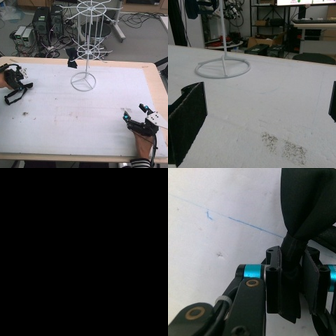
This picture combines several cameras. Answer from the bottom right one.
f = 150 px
> the depth at the point at (270, 283)? Reply in plain English.
Approximately 73 mm.
> Checking: how far is the point at (292, 232) from my camera right now? Reply in plain English.
79 mm from the camera.
> What depth does the camera see the point at (178, 253) at? Reply in plain English.
Roughly 147 mm from the viewpoint.
> what's the real distance the point at (184, 272) to the point at (241, 239)
Reply in plain English.
roughly 65 mm
> Please tell me the depth of the point at (184, 272) as seen from the camera. Reply in plain English.
I'd estimate 149 mm.
